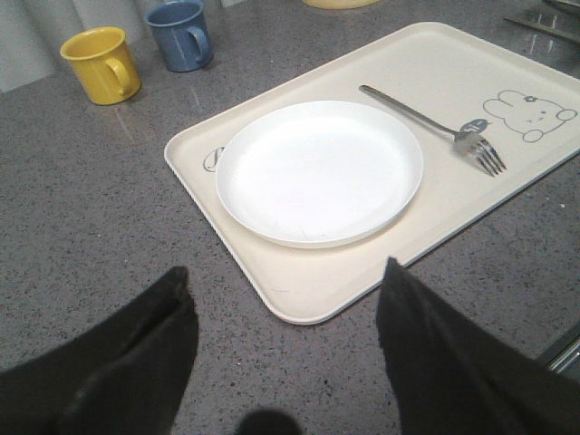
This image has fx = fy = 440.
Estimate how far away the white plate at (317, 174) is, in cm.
38.0
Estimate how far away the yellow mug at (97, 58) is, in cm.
53.1
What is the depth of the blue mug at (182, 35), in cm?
55.6
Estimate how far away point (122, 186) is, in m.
0.44
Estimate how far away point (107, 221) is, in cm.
40.8
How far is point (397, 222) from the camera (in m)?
0.36
